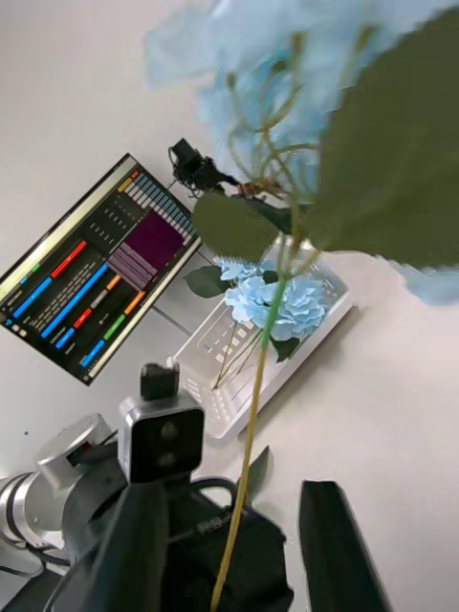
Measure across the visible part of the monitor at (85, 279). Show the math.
Real span ≈ 108.0 cm
Edge pixels: (32, 346), (162, 184)
Span in the image = √((162 − 32)² + (346 − 184)²) = 208 px
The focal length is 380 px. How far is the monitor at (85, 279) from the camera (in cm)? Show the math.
Depth = focal length × real span ÷ span in the image = 380 × 108.0 ÷ 208 = 197.3 cm
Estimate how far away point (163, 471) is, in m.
0.20
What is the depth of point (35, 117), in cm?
198.3
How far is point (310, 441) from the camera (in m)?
0.51
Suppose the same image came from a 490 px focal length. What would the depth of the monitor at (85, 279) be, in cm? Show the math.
Depth = focal length × real span ÷ span in the image = 490 × 108.0 ÷ 208 = 254.4 cm
